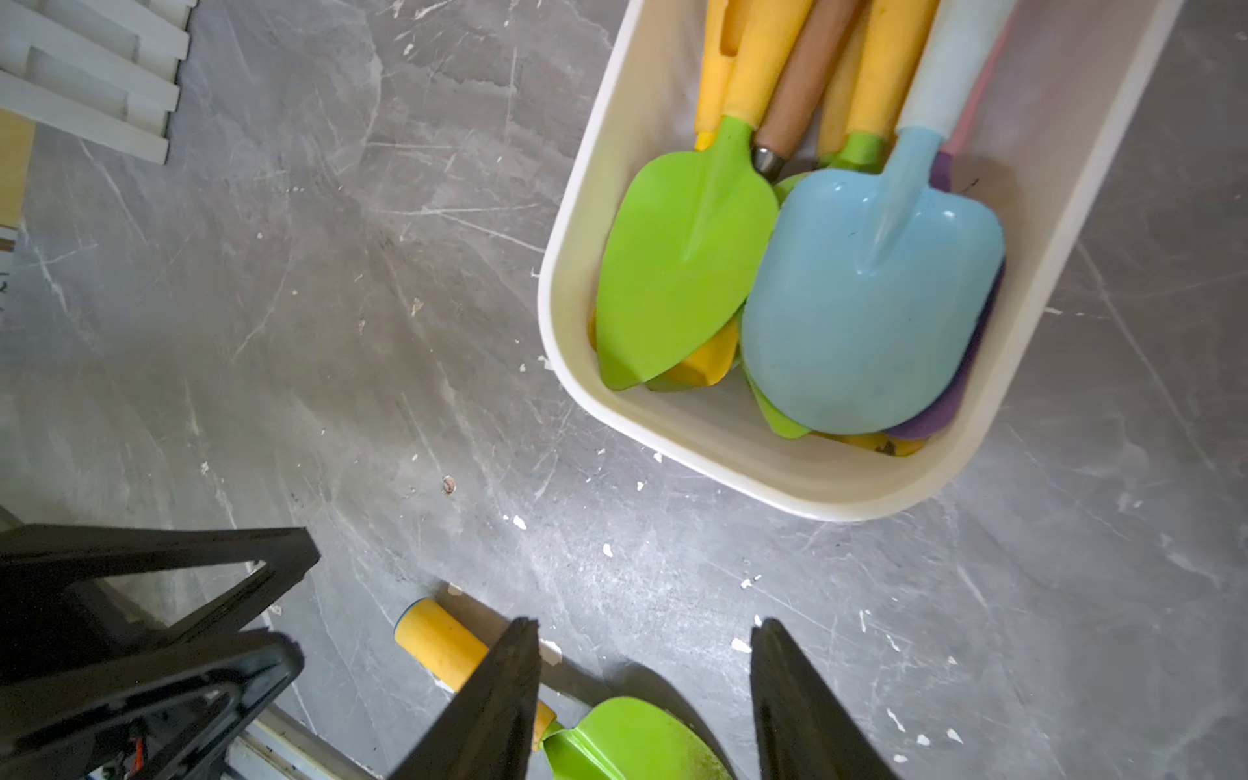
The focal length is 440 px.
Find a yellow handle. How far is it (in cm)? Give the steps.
Location: (756, 77)
Endpoints: (740, 46), (784, 64)
Apparent size = sqrt((784 - 740)^2 + (64 - 46)^2) = 48 px
Actual size: about 1.8 cm
Distance = focal length * actual size / apparent size = 440 * 1.8 / 48 = 16.5 cm
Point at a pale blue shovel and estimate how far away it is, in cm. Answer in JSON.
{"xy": [877, 272], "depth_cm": 16.3}
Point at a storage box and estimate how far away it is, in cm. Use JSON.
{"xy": [1085, 47], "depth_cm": 15.8}
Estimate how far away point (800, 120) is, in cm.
18.0
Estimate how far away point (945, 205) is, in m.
0.150
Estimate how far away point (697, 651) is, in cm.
22.8
